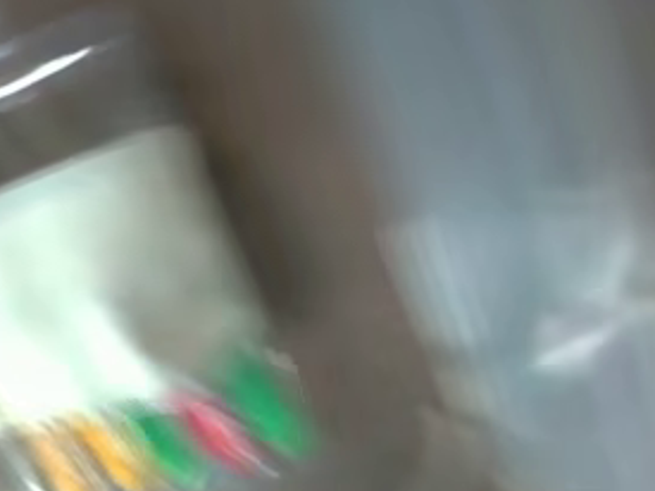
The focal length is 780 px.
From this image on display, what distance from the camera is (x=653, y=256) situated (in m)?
0.256

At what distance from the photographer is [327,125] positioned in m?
0.214

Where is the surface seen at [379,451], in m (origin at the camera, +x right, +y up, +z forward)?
(0.016, -0.065, 0.248)

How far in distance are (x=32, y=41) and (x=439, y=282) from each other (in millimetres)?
133

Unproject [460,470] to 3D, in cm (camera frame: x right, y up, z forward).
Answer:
(4.2, -7.3, 25.8)

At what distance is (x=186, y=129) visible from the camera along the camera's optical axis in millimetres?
203

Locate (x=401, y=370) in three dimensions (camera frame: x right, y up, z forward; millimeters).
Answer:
(22, -38, 242)

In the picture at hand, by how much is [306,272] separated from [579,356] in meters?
0.096

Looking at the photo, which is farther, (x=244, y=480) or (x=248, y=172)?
(x=244, y=480)

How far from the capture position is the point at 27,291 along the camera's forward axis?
0.187 m

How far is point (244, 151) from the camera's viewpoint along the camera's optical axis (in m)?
0.209

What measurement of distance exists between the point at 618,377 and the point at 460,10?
0.428 ft

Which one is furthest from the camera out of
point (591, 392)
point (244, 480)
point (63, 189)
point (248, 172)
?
point (591, 392)

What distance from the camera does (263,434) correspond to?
0.234m

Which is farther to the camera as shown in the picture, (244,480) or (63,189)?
(244,480)

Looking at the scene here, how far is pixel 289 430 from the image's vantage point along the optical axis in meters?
0.236

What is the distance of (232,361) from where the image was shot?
22.4 centimetres

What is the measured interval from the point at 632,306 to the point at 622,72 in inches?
2.89

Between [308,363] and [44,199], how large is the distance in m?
0.093

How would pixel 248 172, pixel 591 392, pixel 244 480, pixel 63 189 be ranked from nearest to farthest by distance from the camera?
pixel 63 189
pixel 248 172
pixel 244 480
pixel 591 392

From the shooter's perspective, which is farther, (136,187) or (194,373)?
(194,373)

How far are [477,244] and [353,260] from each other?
0.125 feet

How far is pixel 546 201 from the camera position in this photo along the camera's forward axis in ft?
0.787
